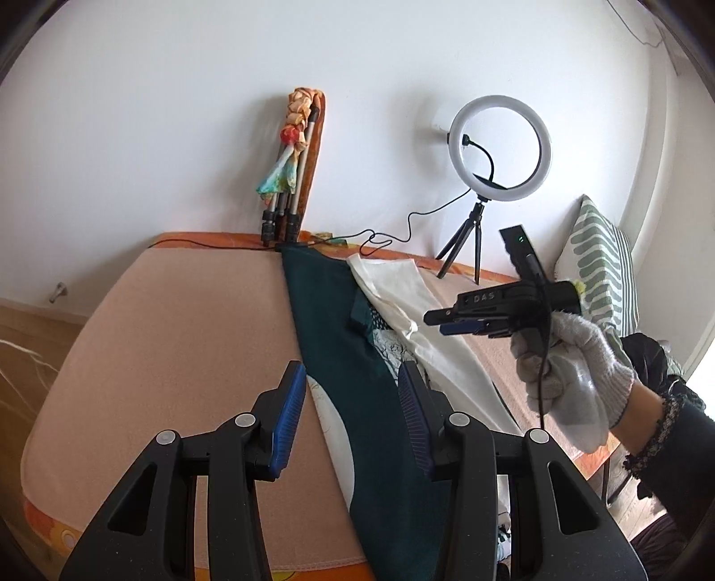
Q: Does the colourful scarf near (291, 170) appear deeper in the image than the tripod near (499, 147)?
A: no
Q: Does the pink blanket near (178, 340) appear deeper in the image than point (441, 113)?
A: no
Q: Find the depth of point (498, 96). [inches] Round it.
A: 16 in
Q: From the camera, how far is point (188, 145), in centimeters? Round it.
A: 44 cm
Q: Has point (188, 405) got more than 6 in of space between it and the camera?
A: yes
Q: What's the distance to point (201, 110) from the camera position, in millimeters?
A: 407 mm
